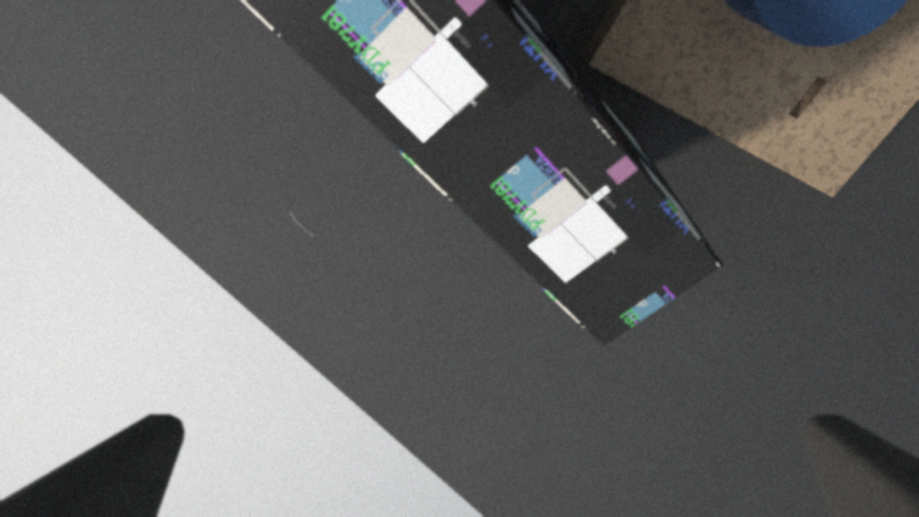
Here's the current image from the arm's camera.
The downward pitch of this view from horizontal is 59°.
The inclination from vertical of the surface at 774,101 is 90°.
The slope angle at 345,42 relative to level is 0°.
